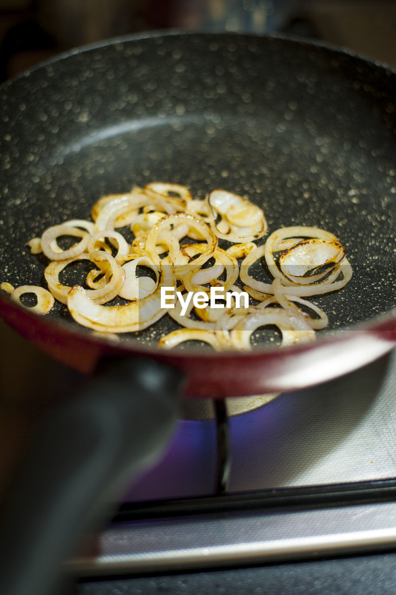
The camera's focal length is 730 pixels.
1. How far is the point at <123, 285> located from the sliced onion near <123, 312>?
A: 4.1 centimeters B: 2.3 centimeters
B
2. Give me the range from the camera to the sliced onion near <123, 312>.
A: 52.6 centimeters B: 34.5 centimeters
B
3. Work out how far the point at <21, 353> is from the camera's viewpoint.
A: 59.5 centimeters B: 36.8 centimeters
B
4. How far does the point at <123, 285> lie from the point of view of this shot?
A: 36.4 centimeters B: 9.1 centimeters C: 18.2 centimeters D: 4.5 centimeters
A
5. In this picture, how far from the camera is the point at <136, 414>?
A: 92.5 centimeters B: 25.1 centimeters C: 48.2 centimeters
B
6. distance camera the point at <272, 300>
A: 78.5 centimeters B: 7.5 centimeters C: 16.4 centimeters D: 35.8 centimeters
D
